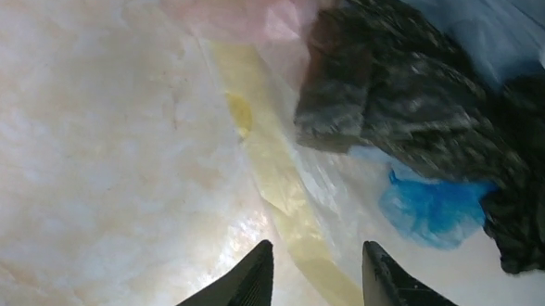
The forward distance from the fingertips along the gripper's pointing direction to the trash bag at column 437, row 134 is 3.0 inches.
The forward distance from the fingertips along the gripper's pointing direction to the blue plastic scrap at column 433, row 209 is 3.9 inches.
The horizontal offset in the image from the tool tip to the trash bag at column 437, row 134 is 2.4 inches right.
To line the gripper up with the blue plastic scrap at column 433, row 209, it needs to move 3.3 inches right.
